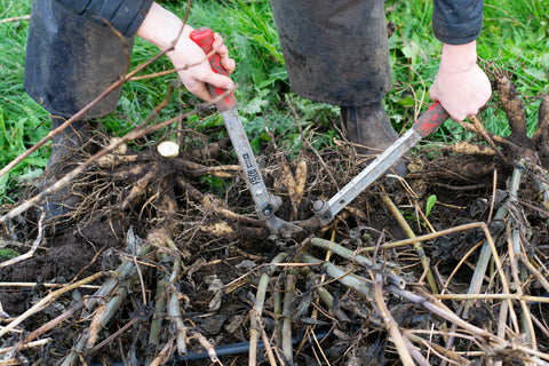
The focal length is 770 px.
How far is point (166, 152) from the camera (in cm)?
123.2
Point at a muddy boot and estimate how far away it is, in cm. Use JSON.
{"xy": [58, 169], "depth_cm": 127.2}
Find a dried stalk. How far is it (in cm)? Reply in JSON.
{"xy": [176, 303], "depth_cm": 102.4}
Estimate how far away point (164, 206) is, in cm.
123.0
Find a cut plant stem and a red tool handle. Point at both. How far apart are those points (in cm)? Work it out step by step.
Cut plant stem: pixel (412, 237), depth ≈ 113.9 cm
Red tool handle: pixel (215, 64), depth ≈ 108.7 cm
Gap across the image ≈ 37.8 cm
Depth gap = 113.9 - 108.7 = 5.2 cm
Distance = √(gap across the image² + depth gap²) = √(37.8² + 5.2²) = 38.2 cm
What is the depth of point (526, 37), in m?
1.647
